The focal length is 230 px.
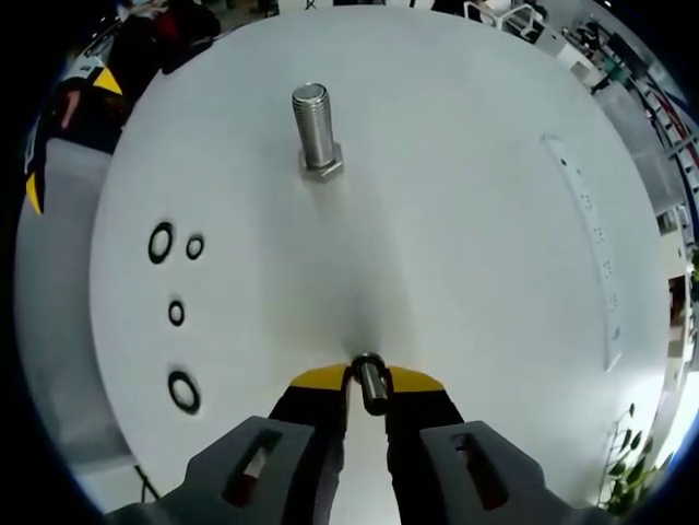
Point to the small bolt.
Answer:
(371, 383)

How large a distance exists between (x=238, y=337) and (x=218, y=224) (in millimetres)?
79

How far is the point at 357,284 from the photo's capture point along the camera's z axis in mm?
137

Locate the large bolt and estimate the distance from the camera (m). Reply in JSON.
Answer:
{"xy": [314, 130], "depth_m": 0.107}

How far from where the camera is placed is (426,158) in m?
0.156

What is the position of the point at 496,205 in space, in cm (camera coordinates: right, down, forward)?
(10.7, -4.8, 15.2)

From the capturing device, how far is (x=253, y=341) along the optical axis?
0.422 feet

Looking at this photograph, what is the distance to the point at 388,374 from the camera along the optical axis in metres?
0.096

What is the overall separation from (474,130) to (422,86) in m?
0.071

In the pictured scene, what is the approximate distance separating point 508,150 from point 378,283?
17.9 centimetres

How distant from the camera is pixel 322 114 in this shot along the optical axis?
96 millimetres

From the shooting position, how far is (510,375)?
0.423 ft

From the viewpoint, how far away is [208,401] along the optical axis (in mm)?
118

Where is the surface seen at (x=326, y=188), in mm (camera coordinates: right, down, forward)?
(-21, -53, 148)

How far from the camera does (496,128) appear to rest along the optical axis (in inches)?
6.68

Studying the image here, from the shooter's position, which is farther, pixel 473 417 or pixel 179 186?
pixel 179 186

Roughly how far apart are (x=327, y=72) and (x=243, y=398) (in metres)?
0.295
